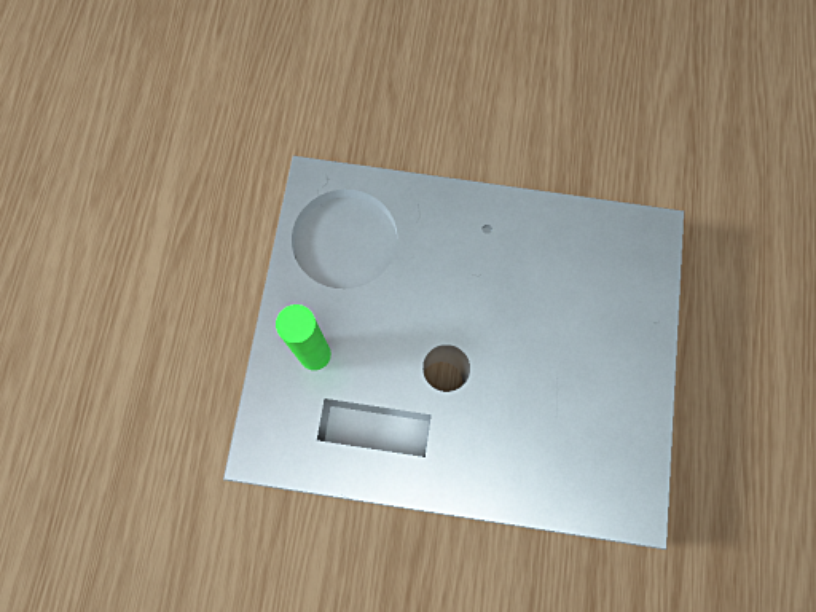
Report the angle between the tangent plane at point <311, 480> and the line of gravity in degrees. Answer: 90
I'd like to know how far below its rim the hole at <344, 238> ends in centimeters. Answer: 0.8
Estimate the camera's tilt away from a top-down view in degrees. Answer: 15
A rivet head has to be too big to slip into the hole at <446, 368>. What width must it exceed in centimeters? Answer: 1.8
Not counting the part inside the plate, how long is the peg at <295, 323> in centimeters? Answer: 4.9
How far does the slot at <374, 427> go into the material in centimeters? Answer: 2.4
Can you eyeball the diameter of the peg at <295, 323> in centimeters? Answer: 1.2
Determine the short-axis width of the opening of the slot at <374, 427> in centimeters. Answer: 1.6
